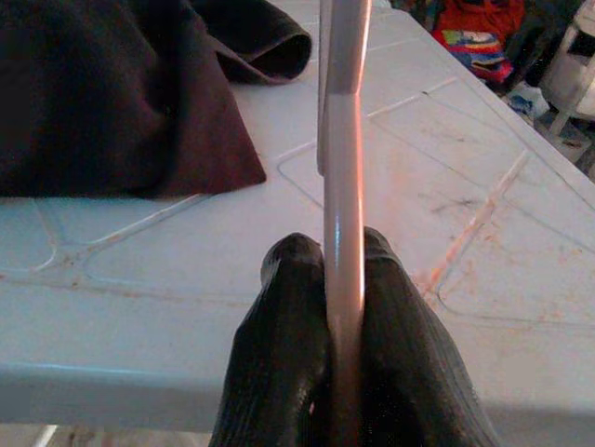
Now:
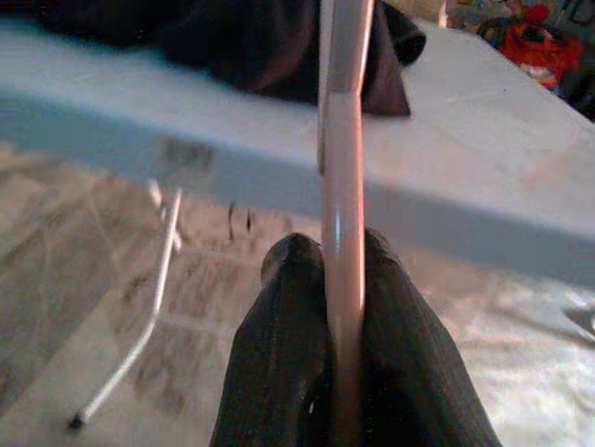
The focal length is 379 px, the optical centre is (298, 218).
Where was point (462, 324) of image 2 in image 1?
hidden
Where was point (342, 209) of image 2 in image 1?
moved
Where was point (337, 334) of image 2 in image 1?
on the gripper
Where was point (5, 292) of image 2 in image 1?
out of view
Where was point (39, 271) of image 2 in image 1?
out of view
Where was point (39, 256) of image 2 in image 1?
out of view
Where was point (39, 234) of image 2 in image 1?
out of view
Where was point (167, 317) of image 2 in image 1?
hidden
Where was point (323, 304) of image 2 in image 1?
on the gripper
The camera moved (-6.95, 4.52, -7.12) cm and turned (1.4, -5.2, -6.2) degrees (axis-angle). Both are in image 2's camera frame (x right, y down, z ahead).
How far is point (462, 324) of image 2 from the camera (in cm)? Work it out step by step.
Match in image 1: hidden, so can't triangulate
Estimated depth ≈ 107.1 cm
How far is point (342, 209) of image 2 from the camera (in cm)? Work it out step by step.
Match in image 1: it moved, so can't triangulate
Estimated depth ≈ 7.0 cm
